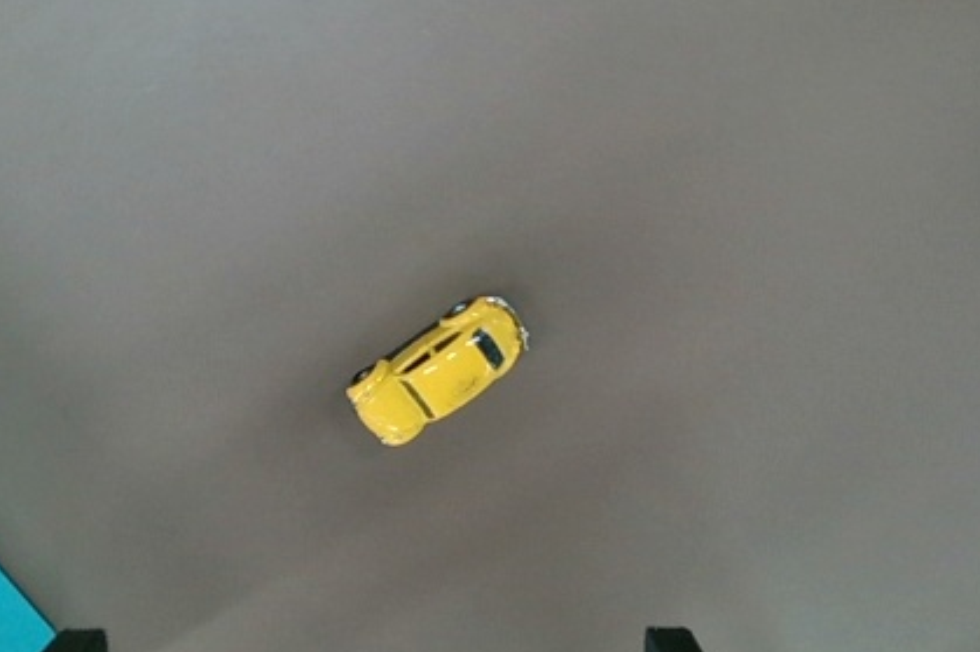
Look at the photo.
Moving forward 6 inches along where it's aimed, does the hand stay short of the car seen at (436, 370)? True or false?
True.

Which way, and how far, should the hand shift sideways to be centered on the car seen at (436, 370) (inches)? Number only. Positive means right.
+0.4

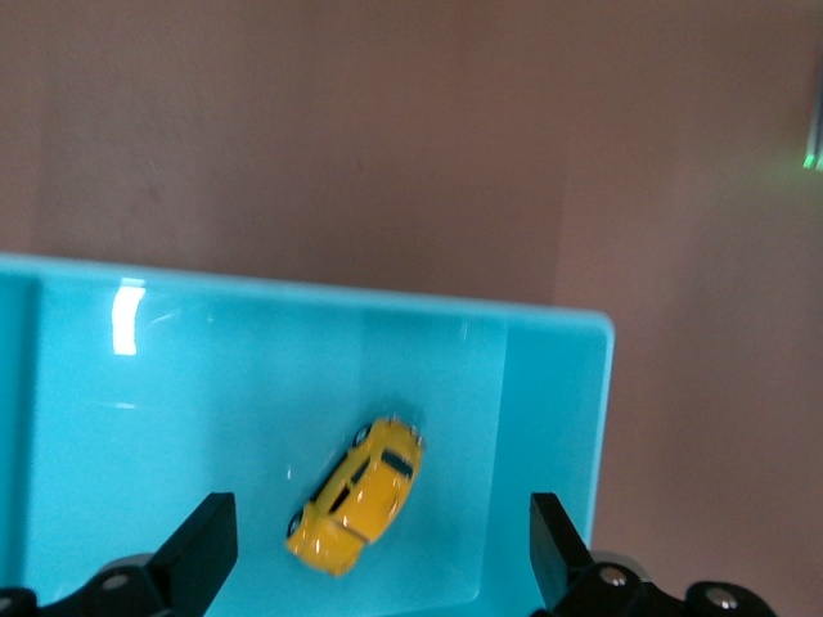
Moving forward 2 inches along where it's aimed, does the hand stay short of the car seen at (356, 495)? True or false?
True.

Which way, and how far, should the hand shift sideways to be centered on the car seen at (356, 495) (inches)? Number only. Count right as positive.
-1.0

